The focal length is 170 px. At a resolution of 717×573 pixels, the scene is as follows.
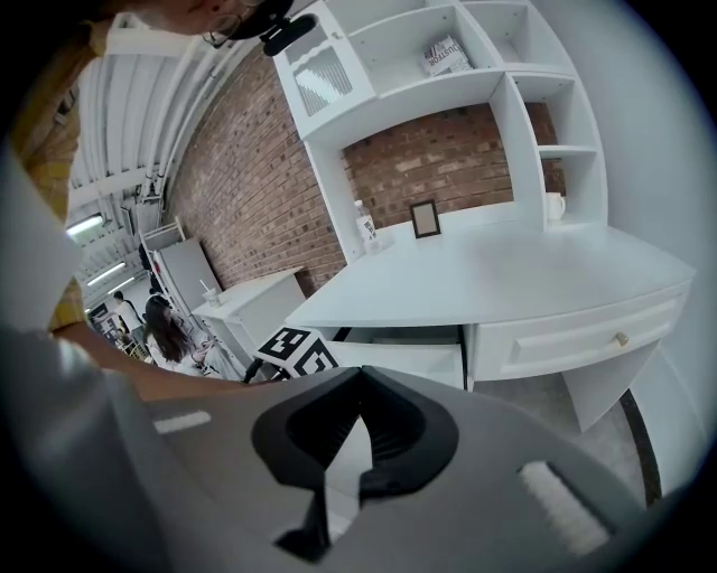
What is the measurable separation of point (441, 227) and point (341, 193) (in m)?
0.452

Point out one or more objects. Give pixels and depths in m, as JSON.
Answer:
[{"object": "table", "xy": [505, 274], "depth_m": 0.252}]

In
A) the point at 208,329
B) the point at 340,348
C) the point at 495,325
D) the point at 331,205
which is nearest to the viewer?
the point at 495,325

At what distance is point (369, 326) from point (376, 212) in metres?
0.684

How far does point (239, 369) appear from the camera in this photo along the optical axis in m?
0.987

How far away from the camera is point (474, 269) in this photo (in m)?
0.310

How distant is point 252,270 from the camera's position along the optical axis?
1.428m

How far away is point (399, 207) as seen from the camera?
0.762m

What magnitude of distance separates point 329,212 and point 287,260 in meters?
0.758

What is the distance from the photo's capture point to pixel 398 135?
0.603m

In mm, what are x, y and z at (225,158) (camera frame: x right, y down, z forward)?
(-1100, -1010, 961)

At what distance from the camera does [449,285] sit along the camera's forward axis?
0.289m

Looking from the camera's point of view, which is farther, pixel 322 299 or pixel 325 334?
pixel 325 334

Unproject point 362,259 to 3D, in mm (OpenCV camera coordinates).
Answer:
(5, -94, 674)

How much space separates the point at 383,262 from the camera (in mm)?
548

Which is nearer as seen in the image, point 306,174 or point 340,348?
point 340,348

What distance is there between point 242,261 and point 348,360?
1564 millimetres

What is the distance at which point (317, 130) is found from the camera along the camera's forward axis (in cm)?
45.0
